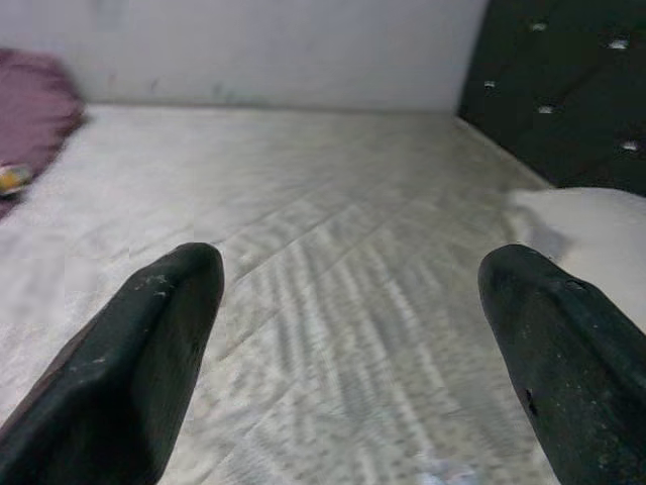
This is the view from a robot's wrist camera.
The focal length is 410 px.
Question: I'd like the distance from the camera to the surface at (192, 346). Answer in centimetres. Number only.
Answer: 8.3

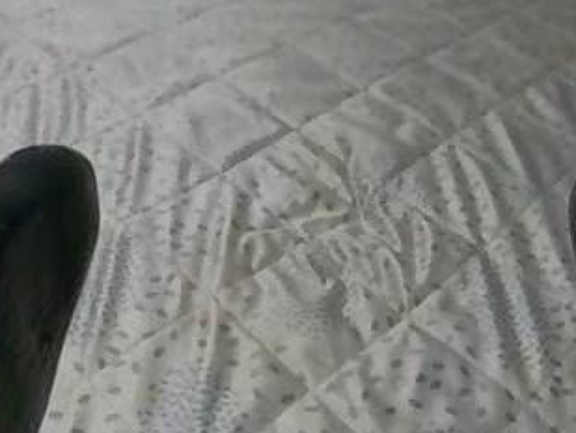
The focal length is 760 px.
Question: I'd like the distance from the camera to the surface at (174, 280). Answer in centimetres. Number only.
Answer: 52.0

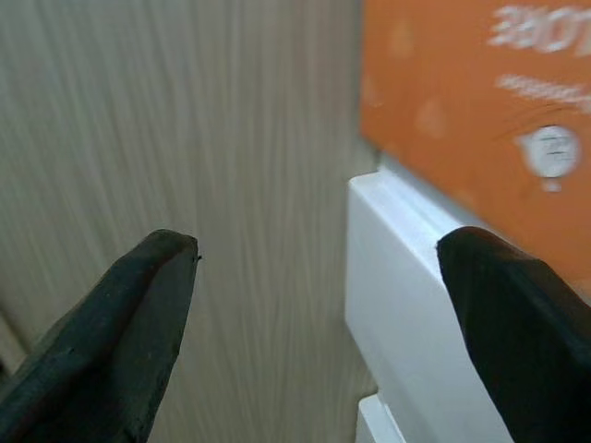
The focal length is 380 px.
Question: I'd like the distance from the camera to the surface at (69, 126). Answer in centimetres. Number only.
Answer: 20.3

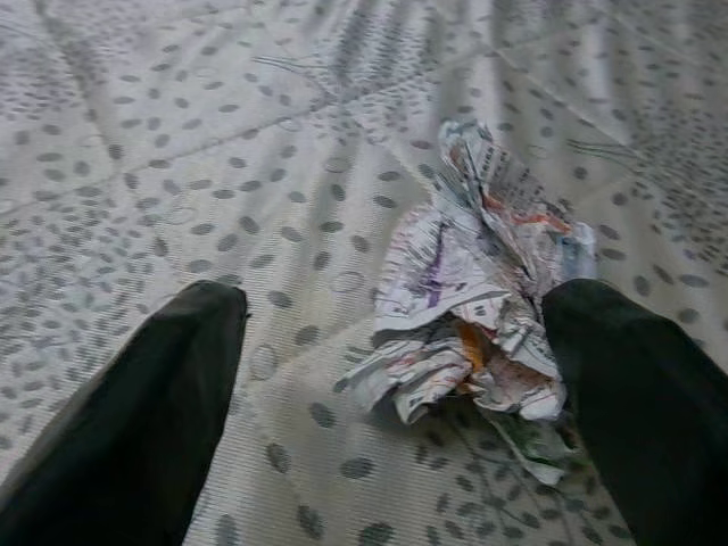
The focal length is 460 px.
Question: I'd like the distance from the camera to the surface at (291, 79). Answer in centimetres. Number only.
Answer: 20.7

